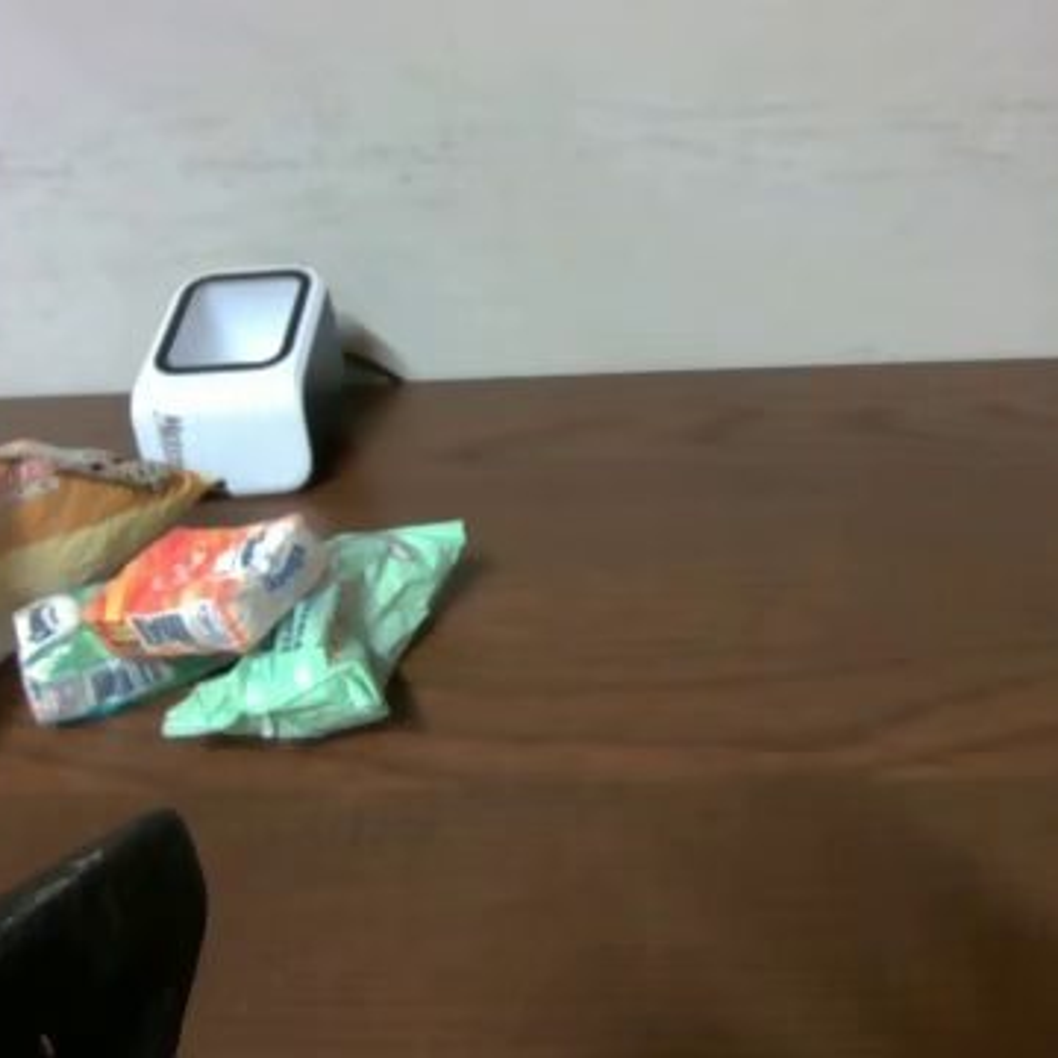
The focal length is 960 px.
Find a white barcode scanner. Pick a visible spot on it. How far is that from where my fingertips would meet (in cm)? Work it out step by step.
Where the fingertips would meet: at (659, 875), depth ≈ 9.5 cm
White barcode scanner: at (236, 409), depth ≈ 47.0 cm
Ahead = object depth − fingertip depth = 47.0 − 9.5 = 37.5 cm
Right of the fingertips ≈ -21.0 cm
Down from the fingertips ≈ -9.2 cm
Straight-line distance = √(ahead² + right² + down²) = √(37.5² + (-21.0)² + (-9.2)²) = 44.0 cm
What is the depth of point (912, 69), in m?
0.513
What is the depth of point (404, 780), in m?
0.323
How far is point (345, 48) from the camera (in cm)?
51.5
